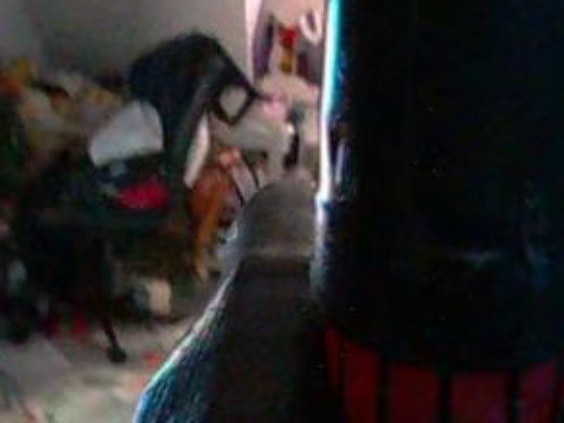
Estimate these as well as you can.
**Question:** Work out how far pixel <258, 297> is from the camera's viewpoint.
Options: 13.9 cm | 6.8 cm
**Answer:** 6.8 cm

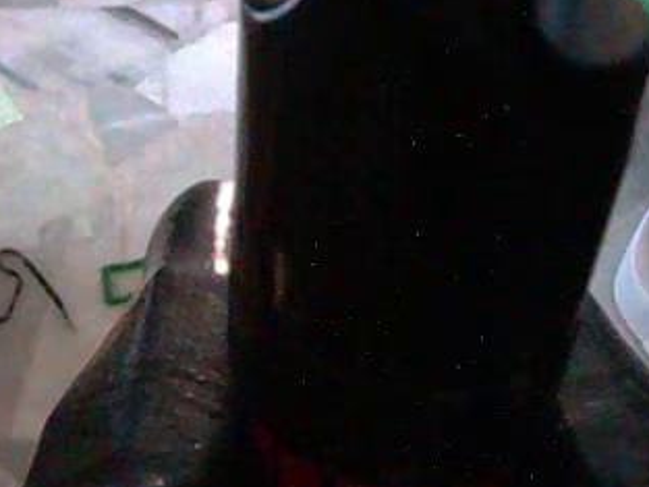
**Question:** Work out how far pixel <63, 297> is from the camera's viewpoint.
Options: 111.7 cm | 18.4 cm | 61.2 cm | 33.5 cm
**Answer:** 111.7 cm

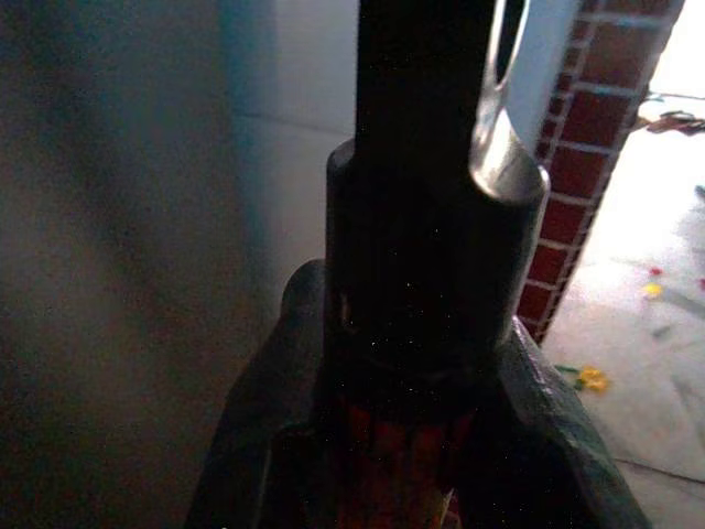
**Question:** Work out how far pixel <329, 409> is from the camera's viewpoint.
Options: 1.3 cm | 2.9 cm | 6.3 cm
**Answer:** 6.3 cm

